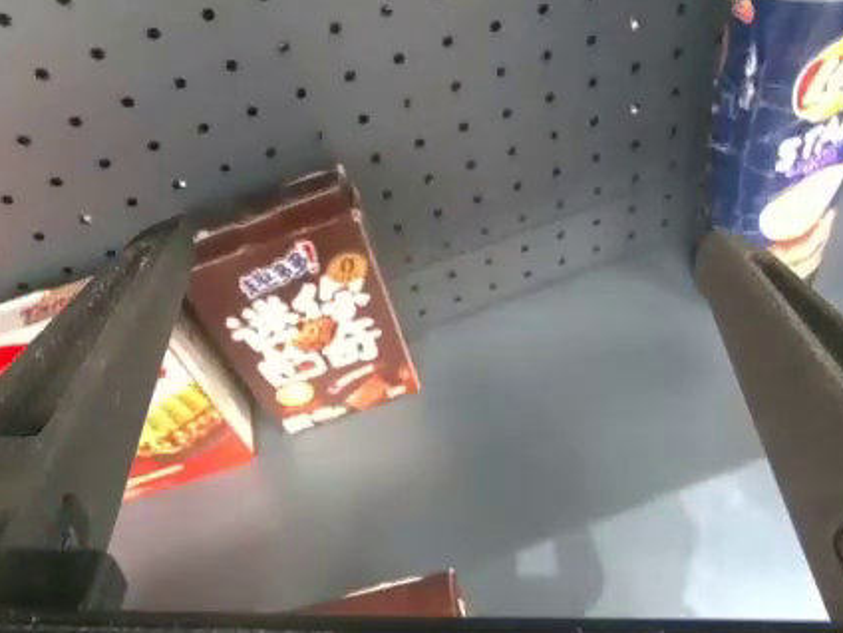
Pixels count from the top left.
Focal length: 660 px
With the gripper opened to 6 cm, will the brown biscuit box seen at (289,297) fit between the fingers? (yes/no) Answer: No
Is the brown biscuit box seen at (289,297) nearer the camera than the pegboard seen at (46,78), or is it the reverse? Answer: The pegboard
